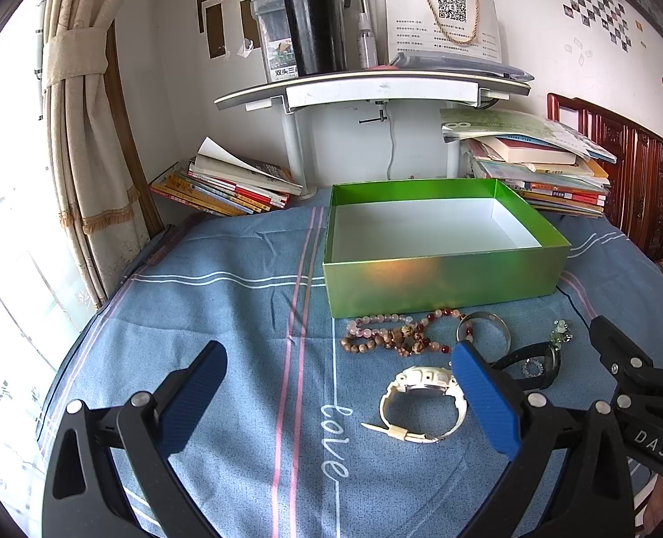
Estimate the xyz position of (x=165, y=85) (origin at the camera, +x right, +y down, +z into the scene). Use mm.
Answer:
(-420, -455, 476)

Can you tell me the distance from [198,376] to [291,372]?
17.0cm

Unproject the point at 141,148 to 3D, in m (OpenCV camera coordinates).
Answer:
(-0.412, -0.258, 0.443)

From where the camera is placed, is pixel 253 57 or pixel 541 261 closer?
pixel 541 261

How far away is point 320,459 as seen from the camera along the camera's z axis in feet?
0.562

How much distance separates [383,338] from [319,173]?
500 millimetres

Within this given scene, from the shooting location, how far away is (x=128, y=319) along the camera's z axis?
12.68 inches

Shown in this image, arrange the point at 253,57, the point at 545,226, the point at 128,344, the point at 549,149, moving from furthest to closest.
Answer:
the point at 253,57 > the point at 549,149 > the point at 128,344 > the point at 545,226

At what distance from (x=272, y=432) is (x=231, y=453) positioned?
4.1 cm

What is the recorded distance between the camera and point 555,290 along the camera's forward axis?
260 millimetres

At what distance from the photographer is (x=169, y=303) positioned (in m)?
0.343

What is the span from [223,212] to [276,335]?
35.9 centimetres

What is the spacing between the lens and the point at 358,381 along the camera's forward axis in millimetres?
226

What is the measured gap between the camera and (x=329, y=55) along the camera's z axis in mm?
289

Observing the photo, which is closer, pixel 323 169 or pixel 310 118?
pixel 310 118

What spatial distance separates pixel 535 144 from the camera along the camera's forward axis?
0.329m

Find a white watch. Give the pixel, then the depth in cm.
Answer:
[421,402], 19.9 cm

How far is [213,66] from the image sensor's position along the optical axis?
46.3 centimetres
